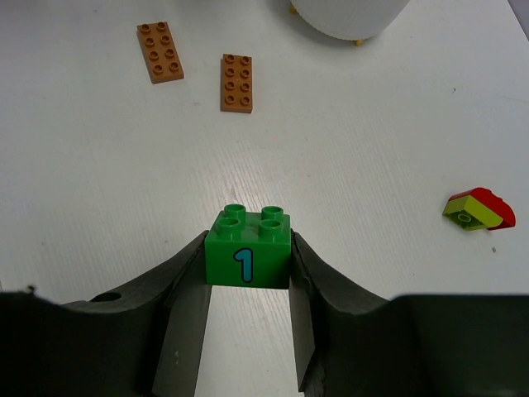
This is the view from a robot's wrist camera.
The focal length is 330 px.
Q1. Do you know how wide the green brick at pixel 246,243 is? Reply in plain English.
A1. From the image, the width of the green brick at pixel 246,243 is estimated at 3.2 centimetres.

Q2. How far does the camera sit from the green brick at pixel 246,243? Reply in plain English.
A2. The green brick at pixel 246,243 lies at roughly 11.8 centimetres from the camera.

